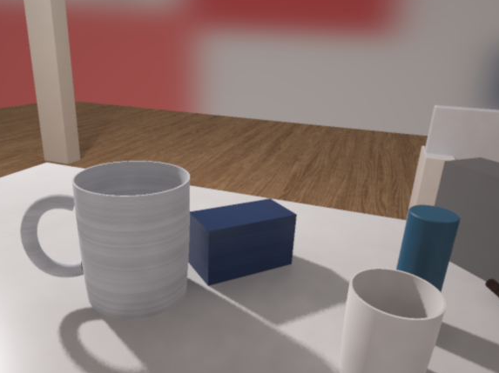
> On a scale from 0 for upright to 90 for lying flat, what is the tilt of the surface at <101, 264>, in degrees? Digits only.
1
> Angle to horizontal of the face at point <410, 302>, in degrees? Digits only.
89
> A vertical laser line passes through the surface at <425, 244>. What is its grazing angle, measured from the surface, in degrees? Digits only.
0
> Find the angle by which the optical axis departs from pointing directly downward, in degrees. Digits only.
71
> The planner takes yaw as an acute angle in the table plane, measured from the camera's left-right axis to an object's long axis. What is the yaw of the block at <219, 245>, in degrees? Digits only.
31
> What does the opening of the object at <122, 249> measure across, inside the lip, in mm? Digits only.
73
